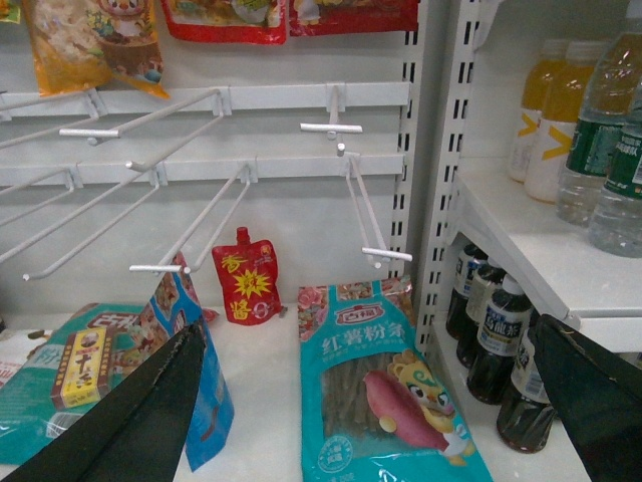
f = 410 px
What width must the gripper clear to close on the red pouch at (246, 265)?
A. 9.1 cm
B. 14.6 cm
A
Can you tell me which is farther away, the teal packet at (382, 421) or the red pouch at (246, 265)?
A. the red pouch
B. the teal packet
A
